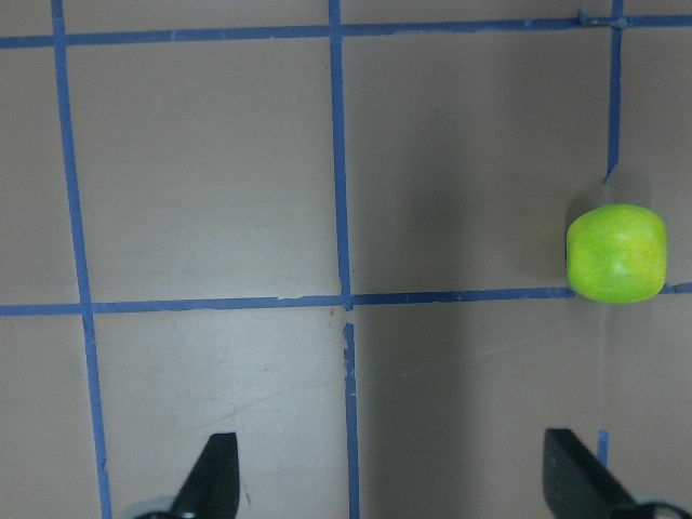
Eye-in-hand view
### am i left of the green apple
Yes

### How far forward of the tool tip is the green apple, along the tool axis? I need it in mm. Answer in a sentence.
Only counting the approach direction, the green apple is forward of the fingertip plane by 238 mm.

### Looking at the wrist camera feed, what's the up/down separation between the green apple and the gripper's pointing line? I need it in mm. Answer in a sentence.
Seen from the wrist camera, the green apple sits off the gripper axis vertically, at 46 mm up.

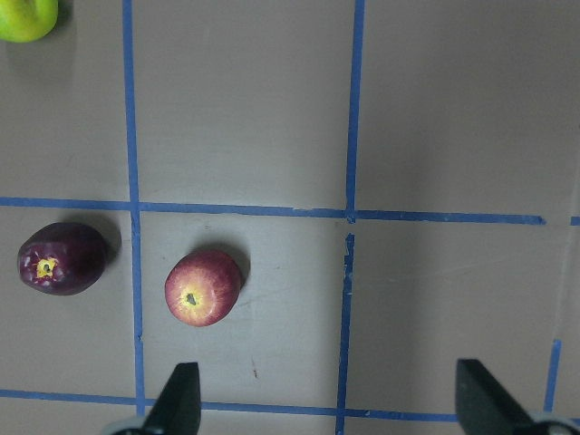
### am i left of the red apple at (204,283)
No

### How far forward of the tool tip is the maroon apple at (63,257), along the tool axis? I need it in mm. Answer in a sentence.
Only counting the approach direction, the maroon apple at (63,257) is forward of the fingertip plane by 247 mm.

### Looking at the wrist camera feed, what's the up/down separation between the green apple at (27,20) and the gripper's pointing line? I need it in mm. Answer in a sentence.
Seen from the wrist camera, the green apple at (27,20) sits off the gripper axis vertically, at 218 mm up.

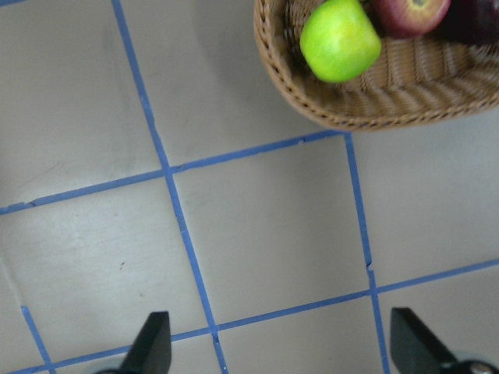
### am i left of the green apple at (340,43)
Yes

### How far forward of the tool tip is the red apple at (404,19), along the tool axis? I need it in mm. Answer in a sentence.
Only counting the approach direction, the red apple at (404,19) is forward of the fingertip plane by 228 mm.

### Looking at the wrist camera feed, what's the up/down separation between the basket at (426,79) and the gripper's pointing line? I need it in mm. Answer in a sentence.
Seen from the wrist camera, the basket sits off the gripper axis vertically, at 156 mm up.

